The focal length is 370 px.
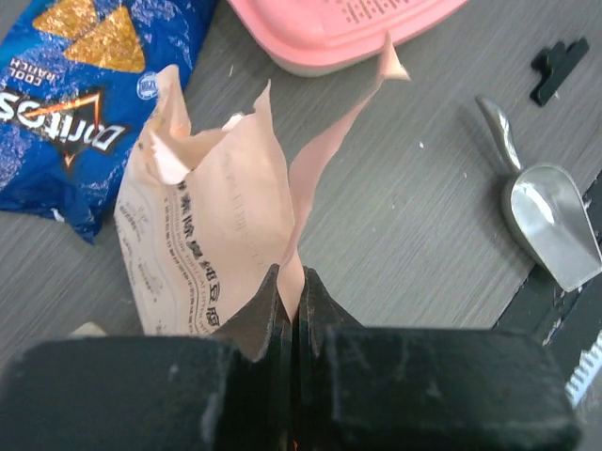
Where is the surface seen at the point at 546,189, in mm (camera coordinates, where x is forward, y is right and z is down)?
(417, 279, -44)

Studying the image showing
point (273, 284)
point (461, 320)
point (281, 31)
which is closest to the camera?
point (273, 284)

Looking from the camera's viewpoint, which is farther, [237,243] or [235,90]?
[235,90]

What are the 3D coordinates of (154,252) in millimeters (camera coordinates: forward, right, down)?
(214, -86, 14)

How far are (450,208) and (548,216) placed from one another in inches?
4.62

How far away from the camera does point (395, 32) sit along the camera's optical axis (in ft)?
1.129

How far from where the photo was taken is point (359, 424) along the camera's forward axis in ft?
0.098

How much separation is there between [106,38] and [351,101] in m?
0.264

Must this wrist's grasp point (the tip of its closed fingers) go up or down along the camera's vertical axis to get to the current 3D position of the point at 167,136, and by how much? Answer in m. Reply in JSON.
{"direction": "up", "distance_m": 0.065}

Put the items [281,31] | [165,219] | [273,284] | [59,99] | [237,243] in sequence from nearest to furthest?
[273,284] < [237,243] < [165,219] < [281,31] < [59,99]

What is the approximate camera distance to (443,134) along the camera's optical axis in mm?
430

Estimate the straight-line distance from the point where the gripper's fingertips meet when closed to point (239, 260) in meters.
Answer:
0.032

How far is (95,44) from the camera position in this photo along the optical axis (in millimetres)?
367

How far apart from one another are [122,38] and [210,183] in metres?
0.300

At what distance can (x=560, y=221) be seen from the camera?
0.423 m

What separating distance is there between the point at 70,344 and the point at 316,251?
37.4 centimetres

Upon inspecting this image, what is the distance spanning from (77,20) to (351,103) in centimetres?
29.0

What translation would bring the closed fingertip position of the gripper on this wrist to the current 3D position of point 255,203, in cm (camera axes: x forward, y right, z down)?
(0.7, -1.6, -2.8)

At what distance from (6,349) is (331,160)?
0.392 m

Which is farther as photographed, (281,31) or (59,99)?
(59,99)

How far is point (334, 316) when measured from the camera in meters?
0.091

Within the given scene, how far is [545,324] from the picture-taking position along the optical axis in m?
0.419

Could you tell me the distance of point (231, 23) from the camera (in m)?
0.421

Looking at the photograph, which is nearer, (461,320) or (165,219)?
(165,219)

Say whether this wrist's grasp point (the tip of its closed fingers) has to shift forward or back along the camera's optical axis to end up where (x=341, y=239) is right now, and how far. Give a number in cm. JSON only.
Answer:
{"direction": "forward", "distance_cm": 26.0}

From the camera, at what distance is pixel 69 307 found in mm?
380

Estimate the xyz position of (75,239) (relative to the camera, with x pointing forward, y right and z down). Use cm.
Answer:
(38.6, -23.9, 1.2)
